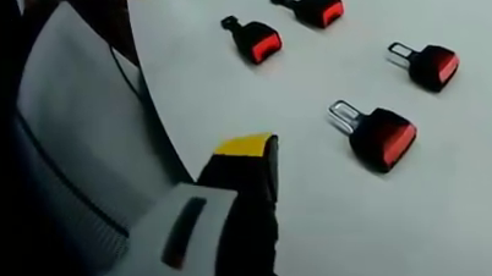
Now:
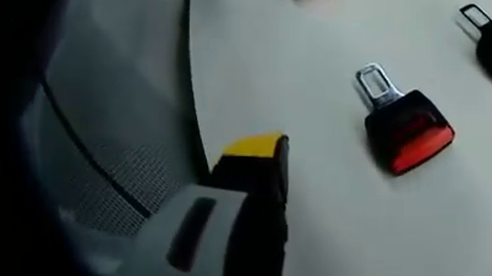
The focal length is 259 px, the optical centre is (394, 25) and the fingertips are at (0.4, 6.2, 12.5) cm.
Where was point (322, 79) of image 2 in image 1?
[299, 122]
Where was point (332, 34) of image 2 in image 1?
[293, 88]
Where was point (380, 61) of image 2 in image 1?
[342, 97]
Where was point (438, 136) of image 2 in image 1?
[407, 133]
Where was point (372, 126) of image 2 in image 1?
[357, 138]
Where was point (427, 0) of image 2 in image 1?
[359, 47]
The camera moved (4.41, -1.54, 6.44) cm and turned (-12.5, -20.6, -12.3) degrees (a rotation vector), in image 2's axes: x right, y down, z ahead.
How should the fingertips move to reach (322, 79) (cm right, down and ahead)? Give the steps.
In image 1: (299, 122)
Lens distortion: too large to triangulate
Estimated depth ≈ 21.2 cm
Right of the camera ≈ -6.1 cm
Down from the camera ≈ 4.7 cm
Offset = (right, down, depth) − fingertips = (-6.1, 4.7, 21.2) − (0.4, 6.2, 12.5) = (-6.5, -1.5, 8.7) cm
Between the fingers? no
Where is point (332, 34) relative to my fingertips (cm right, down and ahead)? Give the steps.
In image 1: (293, 88)
Lens distortion: too large to triangulate
Estimated depth ≈ 24.5 cm
Right of the camera = (x − centre x) × depth / focal length = (332 − 394) × 24.5 / 259 = -5.9 cm
Down from the camera = (y − centre y) × depth / focal length = (34 − 25) × 24.5 / 259 = 0.9 cm
Offset = (right, down, depth) − fingertips = (-5.9, 0.9, 24.5) − (0.4, 6.2, 12.5) = (-6.3, -5.3, 12.0) cm
Between the fingers? no
